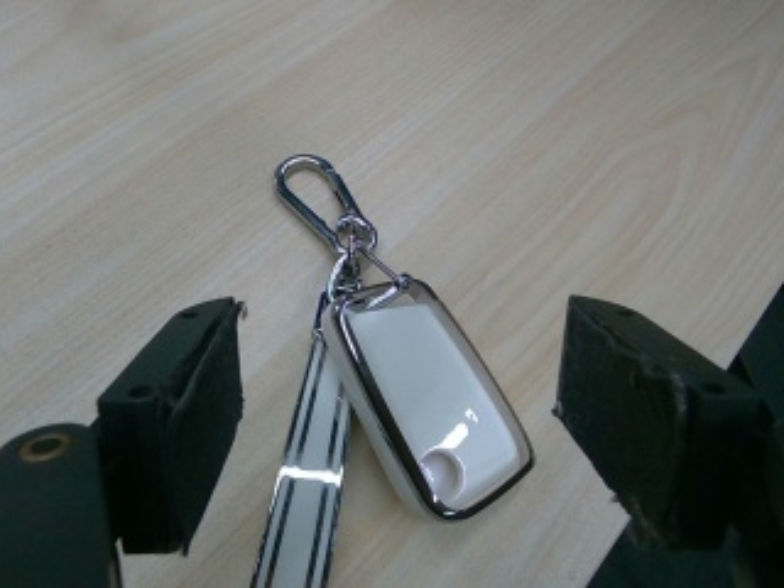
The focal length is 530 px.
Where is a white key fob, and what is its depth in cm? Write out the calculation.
Location: (427, 398)
Endpoints: (358, 290), (486, 504)
Size in pixels = sqrt((486 - 358)**2 + (504 - 290)**2) = 249 px
Actual size ~ 6.7 cm
Distance = focal length * actual size / size in pixels = 530 * 6.7 / 249 = 14.3 cm
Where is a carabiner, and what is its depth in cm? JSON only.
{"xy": [351, 224], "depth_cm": 18.0}
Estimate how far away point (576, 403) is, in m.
0.095
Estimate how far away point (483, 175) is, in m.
0.199
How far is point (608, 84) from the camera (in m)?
0.226
